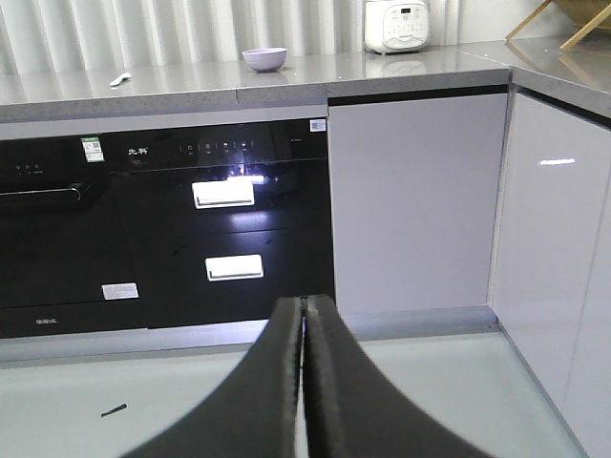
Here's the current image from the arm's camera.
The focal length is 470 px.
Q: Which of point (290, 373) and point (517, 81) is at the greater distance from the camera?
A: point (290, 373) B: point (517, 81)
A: B
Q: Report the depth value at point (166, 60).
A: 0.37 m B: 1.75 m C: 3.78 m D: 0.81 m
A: B
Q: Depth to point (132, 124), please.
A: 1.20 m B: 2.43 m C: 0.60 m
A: A
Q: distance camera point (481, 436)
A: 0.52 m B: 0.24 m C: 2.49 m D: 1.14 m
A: D
